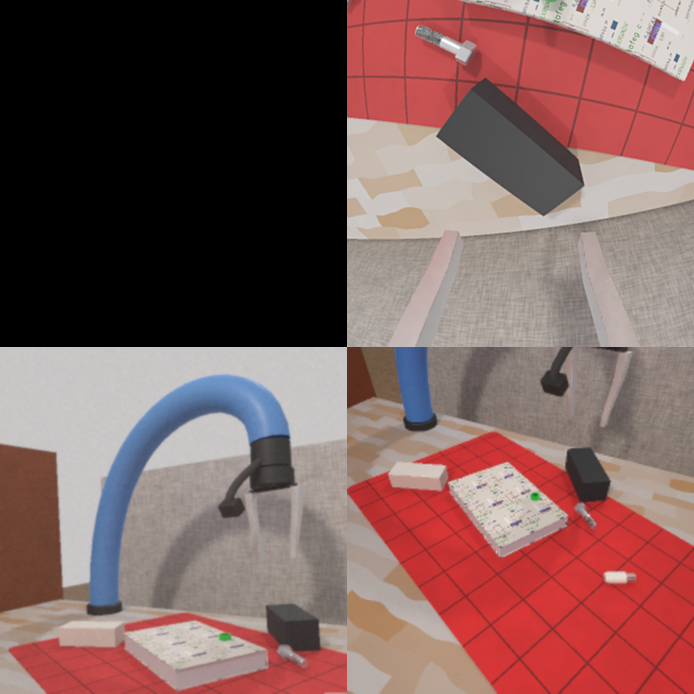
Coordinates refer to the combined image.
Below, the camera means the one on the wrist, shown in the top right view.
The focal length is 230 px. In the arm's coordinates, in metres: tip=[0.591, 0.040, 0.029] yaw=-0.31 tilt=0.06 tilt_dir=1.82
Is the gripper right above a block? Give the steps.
Block: pixel (512, 149)
Going straight down, the gripper lands at: (529, 153)
Gap right in the image: about -0.014 m
Gap up in the image: about 0.004 m
Image right, in the arm's axes = (cos(yaw), sin(yaw)) = (cos(-0.31), sin(-0.31)) = (0.952, -0.305)
Image up, in the arm's axes = (-sin(yaw), cos(yaw)) = (0.305, 0.952)
Move = gap right * image right + gap up * image up = -0.014 * (0.952, -0.305) + 0.004 * (0.305, 0.952) = (-0.012, 0.008) m
Goal = tip + move = (0.591, 0.040) + (-0.012, 0.008) = (0.579, 0.048) m
Length of the move = sqrt((-0.012)^2 + 0.008^2) = 0.014 m
Lined up (within 0.02 m)? 0.014 < 0.02, so yes
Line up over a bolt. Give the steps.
Bolt: pixel (449, 43)
Going straight down, the gripper lands at: (529, 153)
Gap right in the image: about -0.071 m
Gap up in the image: about 0.091 m
Image right, in the arm's axes = (cos(yaw), sin(yaw)) = (cos(-0.31), sin(-0.31)) = (0.952, -0.305)
Image up, in the arm's axes = (-sin(yaw), cos(yaw)) = (0.305, 0.952)
Move = gap right * image right + gap up * image up = -0.071 * (0.952, -0.305) + 0.091 * (0.305, 0.952) = (-0.040, 0.108) m
Goal = tip + move = (0.591, 0.040) + (-0.040, 0.108) = (0.551, 0.148) m
Length of the move = sqrt((-0.040)^2 + 0.108^2) = 0.115 m
Lined up before the move (within 0.02 m)? 0.115 >= 0.02, so no
